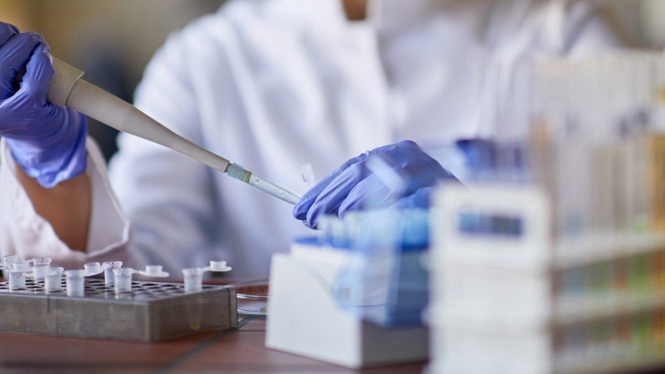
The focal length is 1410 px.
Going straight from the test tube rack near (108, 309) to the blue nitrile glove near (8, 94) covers 19.9 cm.
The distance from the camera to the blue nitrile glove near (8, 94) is 96.3 cm.
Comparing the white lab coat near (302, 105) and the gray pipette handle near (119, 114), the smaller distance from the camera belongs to the gray pipette handle.
